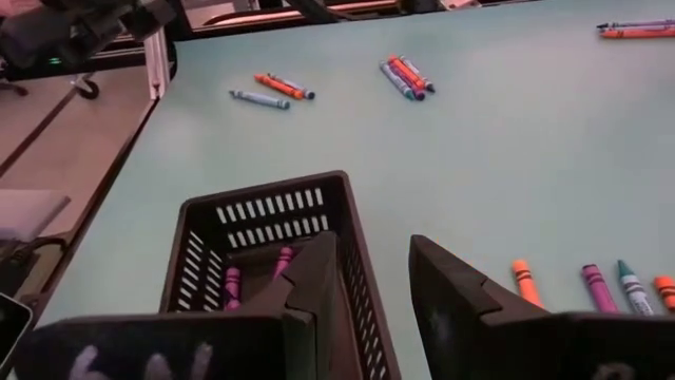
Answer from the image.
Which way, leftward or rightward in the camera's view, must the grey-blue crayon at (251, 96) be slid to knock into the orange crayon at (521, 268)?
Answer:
rightward
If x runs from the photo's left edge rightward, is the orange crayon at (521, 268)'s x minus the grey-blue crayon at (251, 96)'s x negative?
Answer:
no
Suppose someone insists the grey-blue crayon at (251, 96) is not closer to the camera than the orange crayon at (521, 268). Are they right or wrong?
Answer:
right
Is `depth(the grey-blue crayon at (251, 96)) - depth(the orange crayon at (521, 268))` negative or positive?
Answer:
positive
